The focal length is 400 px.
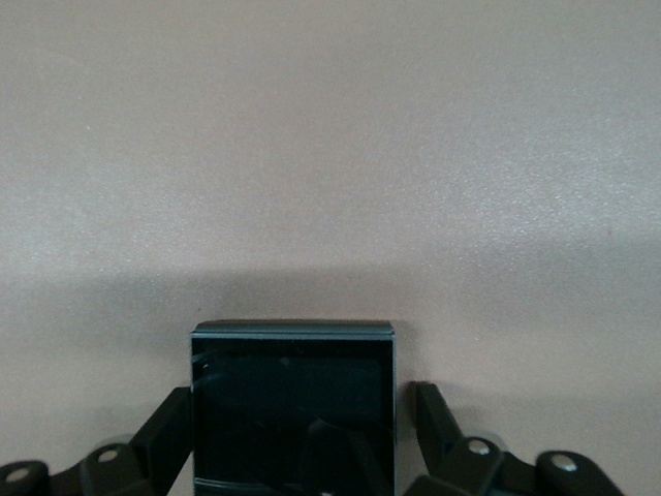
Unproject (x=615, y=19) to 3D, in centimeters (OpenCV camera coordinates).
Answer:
(10.2, -8.3, 14.4)

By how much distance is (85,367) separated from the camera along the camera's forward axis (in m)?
0.158

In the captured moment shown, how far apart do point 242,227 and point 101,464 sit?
0.283 ft

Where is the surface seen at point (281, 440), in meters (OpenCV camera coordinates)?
(-0.017, 0.065, 0.134)

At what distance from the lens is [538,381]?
144 mm

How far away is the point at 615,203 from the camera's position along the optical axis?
0.143 meters

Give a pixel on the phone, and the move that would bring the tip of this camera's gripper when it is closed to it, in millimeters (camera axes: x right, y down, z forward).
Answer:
[291, 408], offset (-3, -6, -29)

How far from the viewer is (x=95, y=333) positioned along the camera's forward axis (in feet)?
0.518

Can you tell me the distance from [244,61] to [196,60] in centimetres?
1.9

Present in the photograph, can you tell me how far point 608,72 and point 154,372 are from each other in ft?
0.670

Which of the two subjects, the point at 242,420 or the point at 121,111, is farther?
the point at 121,111

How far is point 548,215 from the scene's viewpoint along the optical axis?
14.5 centimetres

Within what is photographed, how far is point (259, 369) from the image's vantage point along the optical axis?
13.6 cm

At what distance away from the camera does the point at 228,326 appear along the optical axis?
0.472 ft

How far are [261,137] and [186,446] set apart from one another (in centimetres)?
11.6

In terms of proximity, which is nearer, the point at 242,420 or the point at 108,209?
the point at 242,420

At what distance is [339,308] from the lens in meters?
0.151
